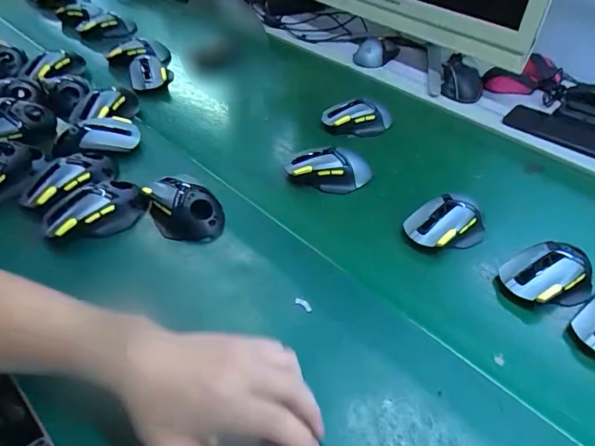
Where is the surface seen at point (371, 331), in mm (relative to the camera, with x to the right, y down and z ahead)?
(85, 123, 470)

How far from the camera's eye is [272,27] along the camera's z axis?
1.017 m

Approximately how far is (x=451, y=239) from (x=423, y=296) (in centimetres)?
7.6

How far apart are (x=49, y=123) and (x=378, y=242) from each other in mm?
528

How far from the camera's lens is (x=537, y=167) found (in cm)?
58.3

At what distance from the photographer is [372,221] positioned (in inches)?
21.47

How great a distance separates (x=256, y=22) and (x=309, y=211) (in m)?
0.573

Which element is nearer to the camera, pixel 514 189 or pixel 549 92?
pixel 514 189

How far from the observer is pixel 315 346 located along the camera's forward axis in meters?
0.489

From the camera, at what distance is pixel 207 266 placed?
55.8 cm

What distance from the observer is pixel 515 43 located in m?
0.664

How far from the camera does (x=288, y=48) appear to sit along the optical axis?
921 mm

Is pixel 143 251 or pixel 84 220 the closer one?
pixel 84 220

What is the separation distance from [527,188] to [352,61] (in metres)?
0.458

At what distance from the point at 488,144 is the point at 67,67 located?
736 millimetres

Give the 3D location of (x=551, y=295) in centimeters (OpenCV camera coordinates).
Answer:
(26.5, 7.5, 42.0)

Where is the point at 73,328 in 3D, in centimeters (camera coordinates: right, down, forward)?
(-18.1, 8.5, 35.5)

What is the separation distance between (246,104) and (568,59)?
28.45 inches

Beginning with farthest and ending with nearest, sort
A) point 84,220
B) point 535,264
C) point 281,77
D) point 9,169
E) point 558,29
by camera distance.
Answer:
1. point 281,77
2. point 558,29
3. point 9,169
4. point 84,220
5. point 535,264

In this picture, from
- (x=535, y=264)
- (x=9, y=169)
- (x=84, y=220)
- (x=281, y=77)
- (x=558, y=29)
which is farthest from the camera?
(x=281, y=77)

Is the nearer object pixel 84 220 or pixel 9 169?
pixel 84 220

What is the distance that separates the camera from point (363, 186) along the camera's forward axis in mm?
577

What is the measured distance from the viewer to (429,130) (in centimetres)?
66.3
